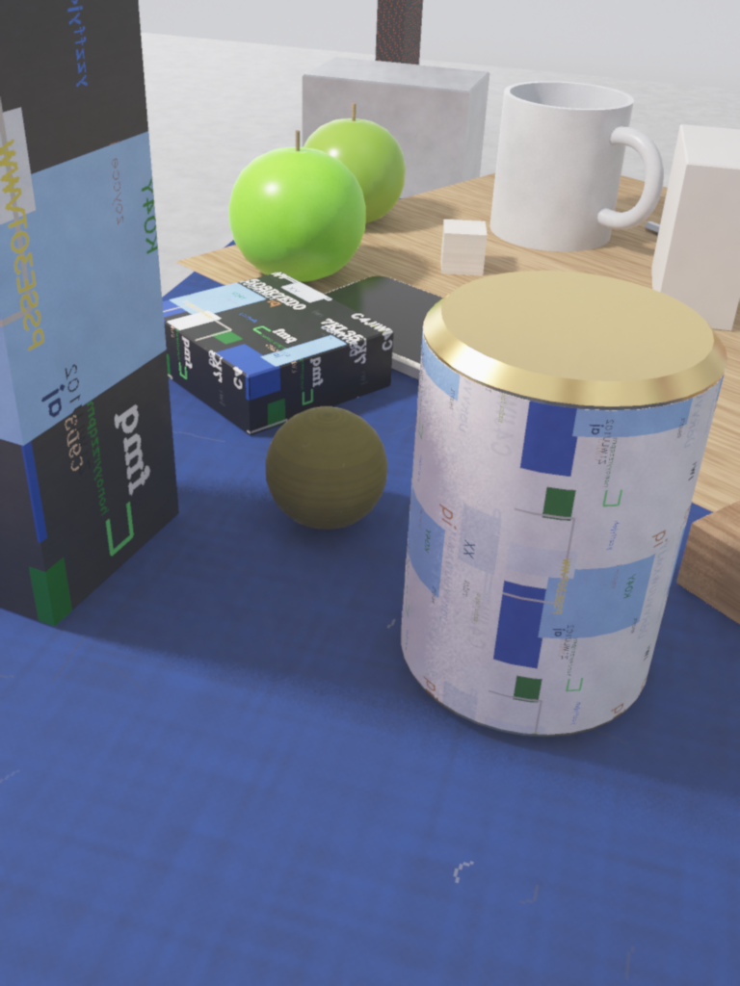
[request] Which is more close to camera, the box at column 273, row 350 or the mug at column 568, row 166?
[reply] The box
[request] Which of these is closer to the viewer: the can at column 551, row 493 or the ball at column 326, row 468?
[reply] The can
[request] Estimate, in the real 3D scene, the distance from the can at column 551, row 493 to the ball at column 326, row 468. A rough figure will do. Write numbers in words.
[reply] Eleven centimetres
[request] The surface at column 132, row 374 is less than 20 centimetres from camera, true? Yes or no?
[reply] No
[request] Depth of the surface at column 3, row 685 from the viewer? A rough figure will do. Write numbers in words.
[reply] Twenty-nine centimetres
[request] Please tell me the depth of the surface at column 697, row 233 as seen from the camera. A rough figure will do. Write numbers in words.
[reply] Fifty centimetres
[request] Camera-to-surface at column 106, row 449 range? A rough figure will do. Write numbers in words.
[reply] Thirty-one centimetres
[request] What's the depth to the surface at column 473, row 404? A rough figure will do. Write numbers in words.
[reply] Twenty-three centimetres
